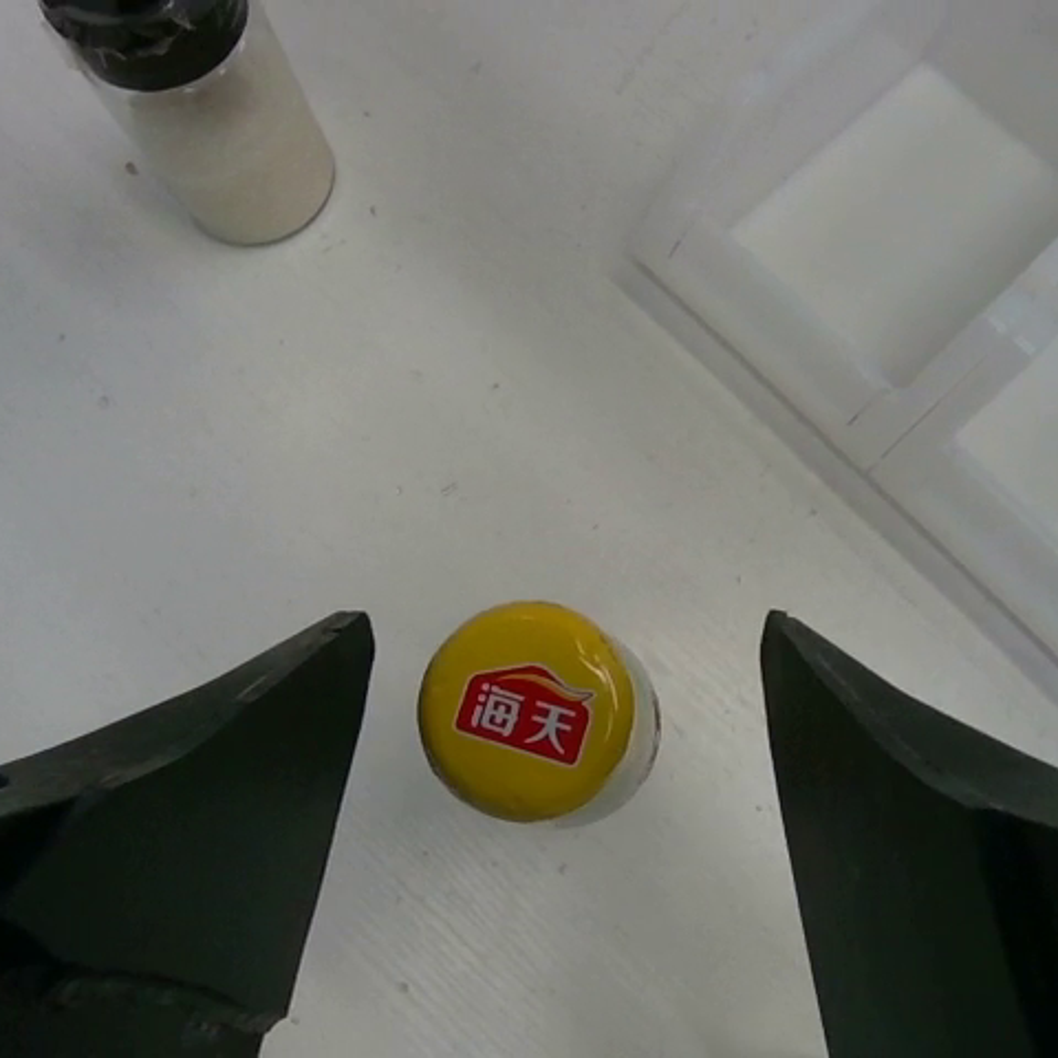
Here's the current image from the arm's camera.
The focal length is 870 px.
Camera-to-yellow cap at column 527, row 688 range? 13cm.
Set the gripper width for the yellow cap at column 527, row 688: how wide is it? 3cm.
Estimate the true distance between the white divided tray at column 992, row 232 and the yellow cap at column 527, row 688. 32cm.
